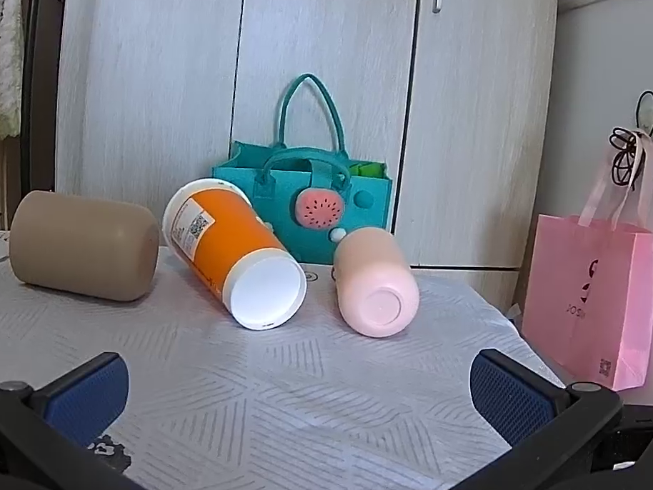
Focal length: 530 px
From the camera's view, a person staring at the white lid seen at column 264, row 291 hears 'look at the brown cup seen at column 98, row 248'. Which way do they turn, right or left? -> Left
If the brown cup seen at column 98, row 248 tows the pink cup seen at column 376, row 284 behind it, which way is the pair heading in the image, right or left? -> Left
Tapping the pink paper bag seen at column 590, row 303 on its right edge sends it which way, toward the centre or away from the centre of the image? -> Toward the centre
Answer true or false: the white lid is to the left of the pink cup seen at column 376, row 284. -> True
